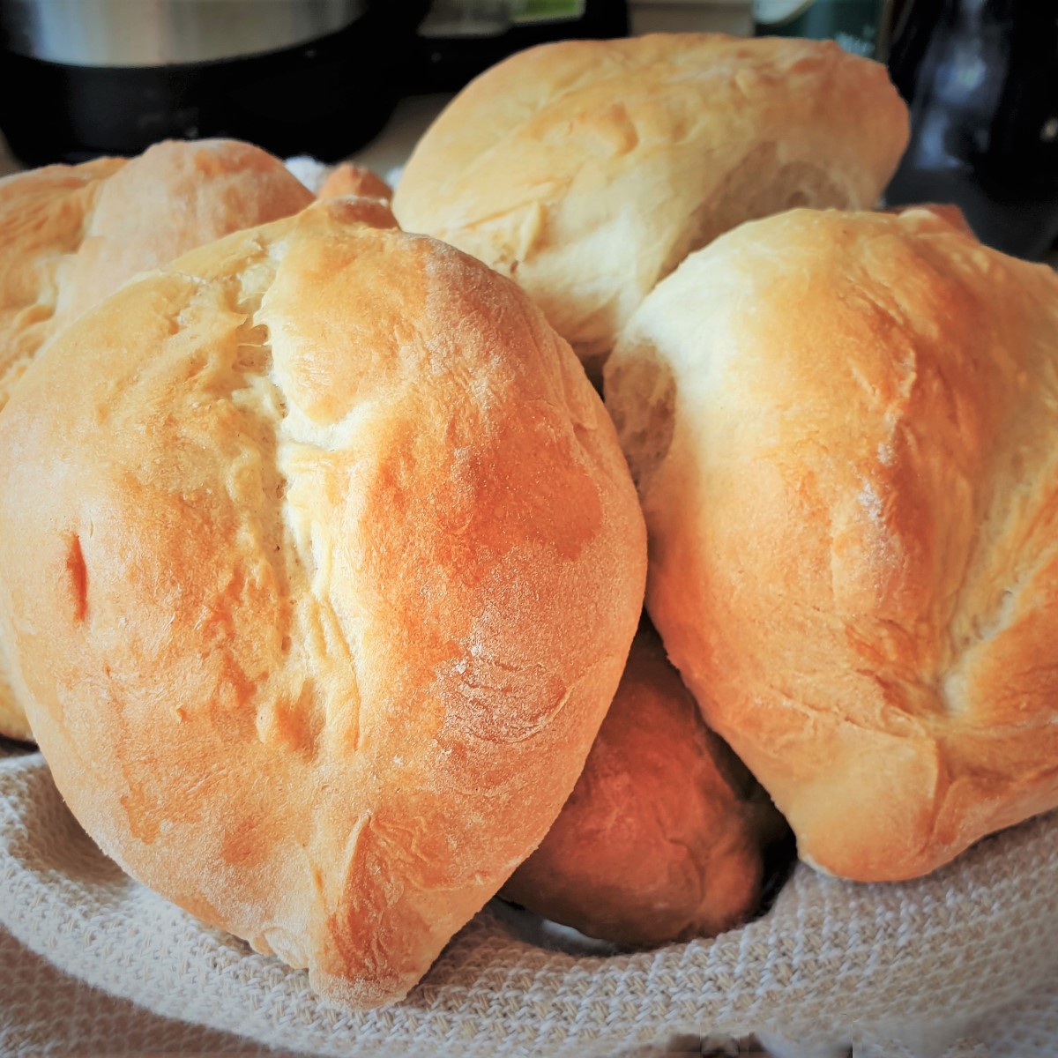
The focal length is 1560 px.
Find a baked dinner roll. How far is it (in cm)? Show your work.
Position in the image: (644, 160)
Edge pixels: (398, 216), (901, 101)
Size in pixels = √((901 − 398)² + (216 − 101)²) = 516 px
Actual size ≈ 11.5 cm
Depth = focal length × actual size ÷ size in pixels = 1560 × 11.5 ÷ 516 = 34.8 cm
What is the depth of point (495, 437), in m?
0.28
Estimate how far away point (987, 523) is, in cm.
30.0
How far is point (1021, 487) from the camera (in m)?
0.30
